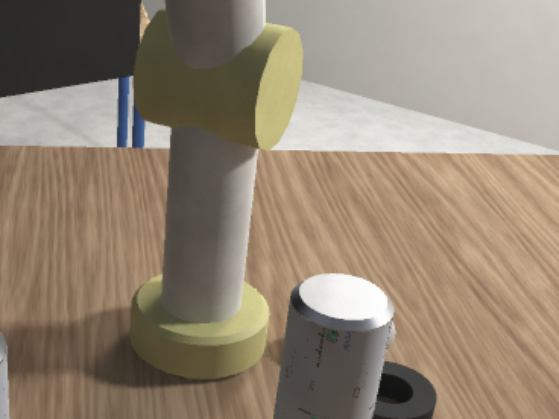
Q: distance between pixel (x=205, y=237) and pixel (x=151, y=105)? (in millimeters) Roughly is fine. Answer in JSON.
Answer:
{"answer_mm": 92}
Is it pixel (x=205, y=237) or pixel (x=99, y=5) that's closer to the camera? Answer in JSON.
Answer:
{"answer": "pixel (x=205, y=237)"}
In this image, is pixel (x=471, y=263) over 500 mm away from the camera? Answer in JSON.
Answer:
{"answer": true}
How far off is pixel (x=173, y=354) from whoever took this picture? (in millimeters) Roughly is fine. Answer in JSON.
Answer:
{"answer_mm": 614}
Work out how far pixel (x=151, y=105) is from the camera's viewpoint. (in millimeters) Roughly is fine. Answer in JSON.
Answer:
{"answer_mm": 565}
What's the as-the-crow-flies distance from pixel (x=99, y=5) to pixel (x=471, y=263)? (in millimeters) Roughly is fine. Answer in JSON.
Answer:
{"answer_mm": 381}
